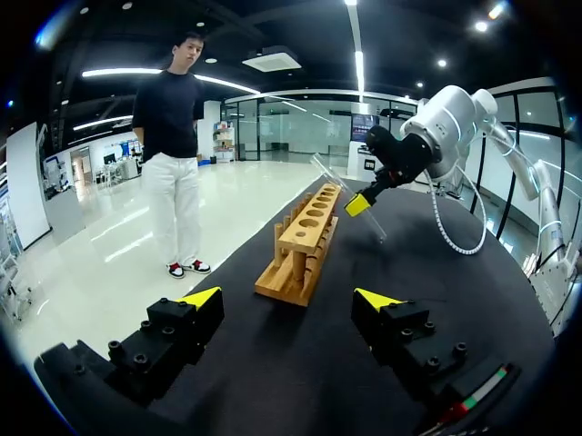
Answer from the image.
Question: I'd like the distance from the camera to the spot at x=292, y=368.
[a] 6 cm [b] 14 cm
Answer: b

Question: What's the distance to the spot at x=329, y=119 from the camera position?
[a] 1189 cm [b] 1785 cm [c] 792 cm [d] 527 cm
Answer: d

Question: What distance separates the spot at x=295, y=73 from the camera?
[a] 236 cm [b] 365 cm
Answer: b

